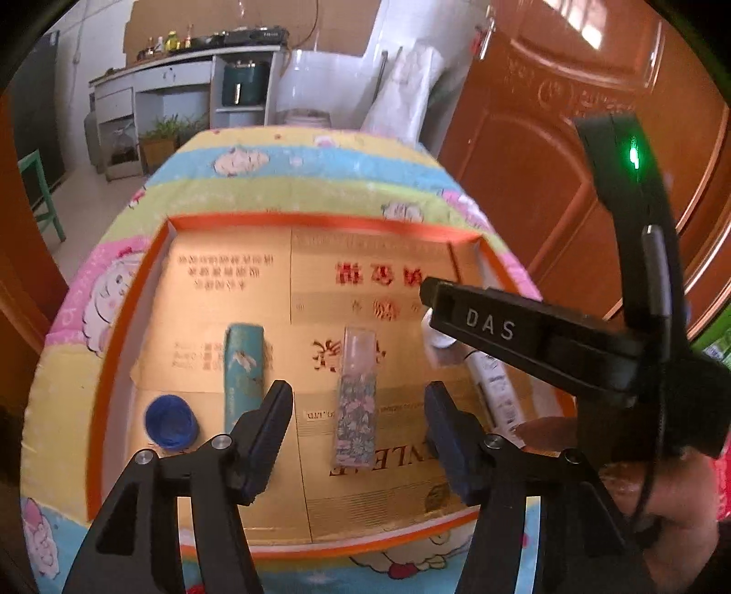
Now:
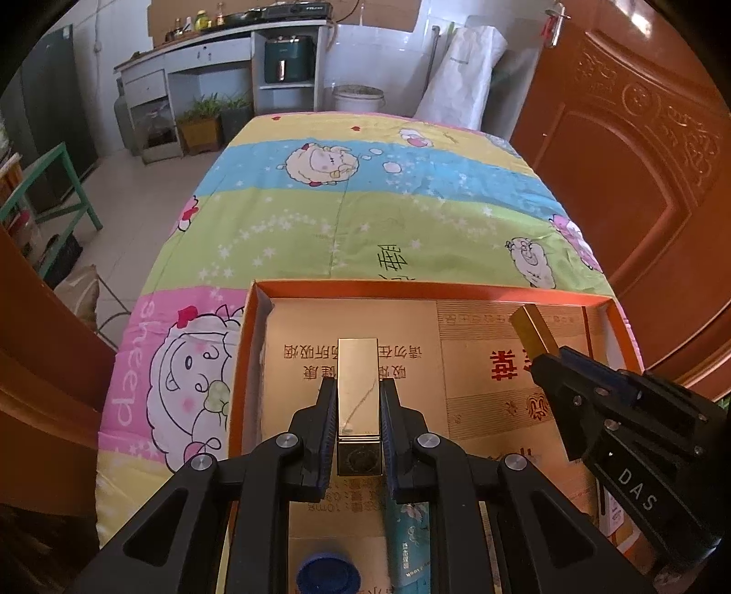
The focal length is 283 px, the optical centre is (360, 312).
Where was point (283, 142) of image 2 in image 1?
[216, 148]
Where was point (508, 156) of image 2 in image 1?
[414, 153]
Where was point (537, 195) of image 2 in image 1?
[432, 178]
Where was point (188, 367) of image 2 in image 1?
[118, 281]
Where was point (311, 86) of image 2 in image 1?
[262, 109]
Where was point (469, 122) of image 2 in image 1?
[406, 139]
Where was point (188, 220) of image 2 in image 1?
[136, 201]
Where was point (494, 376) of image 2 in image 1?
[338, 280]
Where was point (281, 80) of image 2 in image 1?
[236, 104]
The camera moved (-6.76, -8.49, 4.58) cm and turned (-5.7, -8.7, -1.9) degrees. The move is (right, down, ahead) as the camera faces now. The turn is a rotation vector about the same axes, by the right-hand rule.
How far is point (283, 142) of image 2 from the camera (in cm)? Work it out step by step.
In image 1: (216, 148)
Lens distortion: too large to triangulate
Depth by eye ~ 32.1 cm
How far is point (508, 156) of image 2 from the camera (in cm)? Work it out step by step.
In image 1: (414, 153)
Lens distortion: too large to triangulate
Depth by eye ~ 38.3 cm
